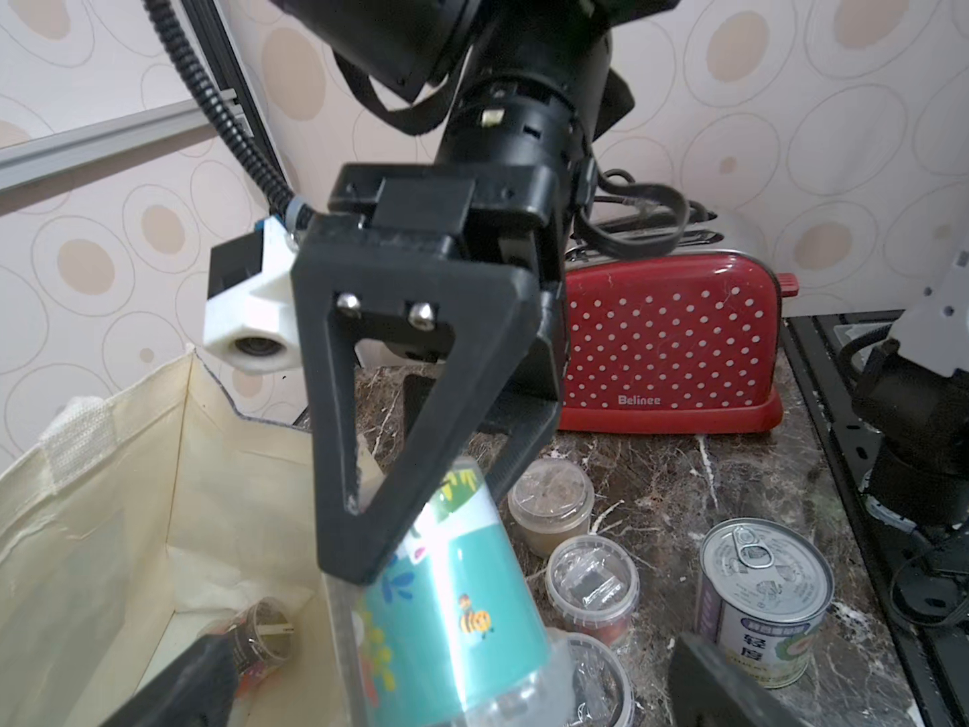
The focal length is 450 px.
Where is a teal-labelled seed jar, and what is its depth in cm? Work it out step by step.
Location: (451, 638)
Opposite edges: (355, 630), (518, 564)
Size in pixels = √((518 − 355)² + (630 − 564)²) = 176 px
Actual size ≈ 4.5 cm
Distance = focal length × actual size ÷ size in pixels = 450 × 4.5 ÷ 176 = 11.5 cm
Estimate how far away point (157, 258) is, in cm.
59.7
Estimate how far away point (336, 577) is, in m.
0.110
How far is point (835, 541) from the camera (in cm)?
38.0
